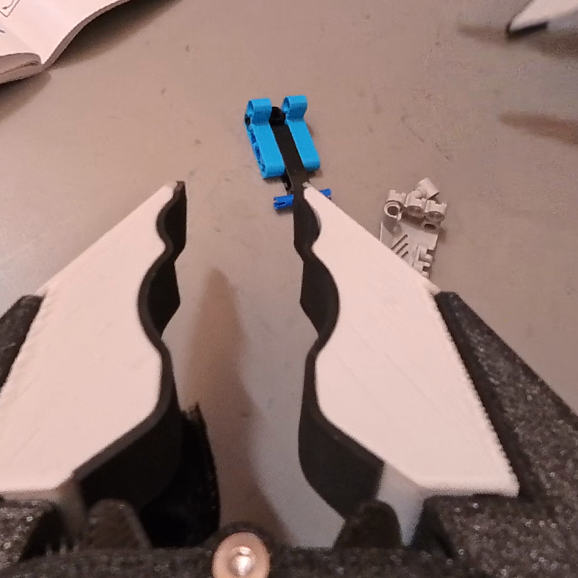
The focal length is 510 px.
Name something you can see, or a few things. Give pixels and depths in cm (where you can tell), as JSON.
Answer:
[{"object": "grey table", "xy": [395, 51], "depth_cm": 25.2}, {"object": "tiny blue pin", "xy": [284, 200]}]

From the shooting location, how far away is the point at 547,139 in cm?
25.6

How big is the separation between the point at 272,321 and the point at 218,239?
0.037 metres

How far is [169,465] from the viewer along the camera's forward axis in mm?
79

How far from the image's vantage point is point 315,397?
77 millimetres

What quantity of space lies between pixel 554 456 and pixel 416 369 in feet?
0.067

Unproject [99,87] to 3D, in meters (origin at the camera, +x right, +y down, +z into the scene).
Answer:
(-0.079, -0.084, 0.197)

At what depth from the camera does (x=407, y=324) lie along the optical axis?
0.090m

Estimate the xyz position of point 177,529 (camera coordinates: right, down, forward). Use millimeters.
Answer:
(-33, 68, 152)

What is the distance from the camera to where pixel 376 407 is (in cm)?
7.6

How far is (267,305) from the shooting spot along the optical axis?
0.184 meters

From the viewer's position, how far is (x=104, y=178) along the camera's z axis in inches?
7.22

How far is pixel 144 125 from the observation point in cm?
19.7
